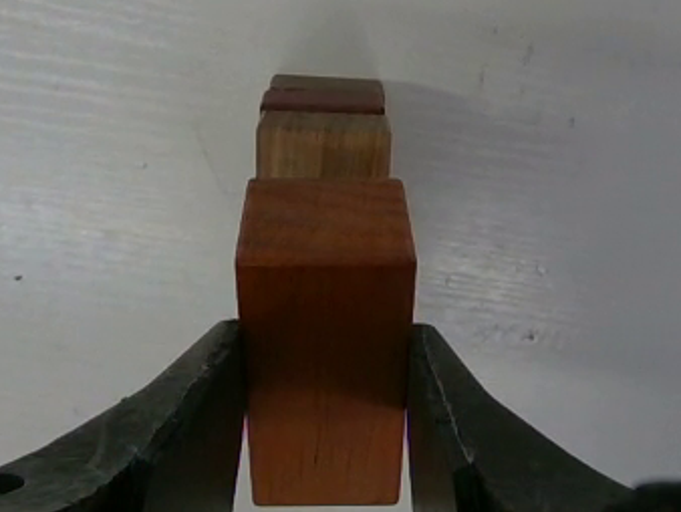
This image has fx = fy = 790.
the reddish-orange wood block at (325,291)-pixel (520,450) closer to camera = Pixel (520,450)
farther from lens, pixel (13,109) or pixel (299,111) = Pixel (13,109)
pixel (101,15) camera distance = 8.1 inches
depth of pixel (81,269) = 9.4 inches
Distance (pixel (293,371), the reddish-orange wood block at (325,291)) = 0.7 inches
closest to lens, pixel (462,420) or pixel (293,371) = Pixel (462,420)
